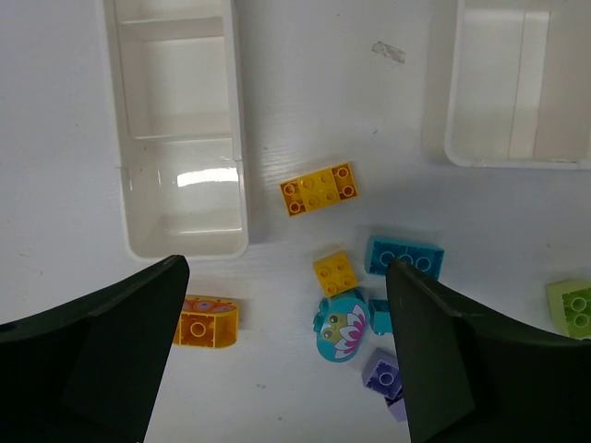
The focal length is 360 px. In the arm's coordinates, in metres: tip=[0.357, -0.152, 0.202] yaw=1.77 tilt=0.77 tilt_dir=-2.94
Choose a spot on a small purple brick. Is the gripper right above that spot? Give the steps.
Small purple brick: pixel (380, 376)
Spot straight below the gripper: (290, 221)
Offset right in the picture ≈ 0.084 m
Offset up in the picture ≈ -0.141 m
Picture right, in the arm's axes = (cos(yaw), sin(yaw)) = (cos(1.77), sin(1.77)) = (-0.198, 0.980)
Picture up, in the arm's axes = (-sin(yaw), cos(yaw)) = (-0.980, -0.198)
Move = offset right * picture right + offset up * picture up = 0.084 * (-0.198, 0.980) + (-0.141) * (-0.980, -0.198) = (0.122, 0.110) m
Goal = tip + move = (0.357, -0.152) + (0.122, 0.110) = (0.479, -0.042) m
Length of the move = sqrt(0.122^2 + 0.110^2) = 0.164 m
Lined up (within 0.02 m)? 0.164 >= 0.02, so no
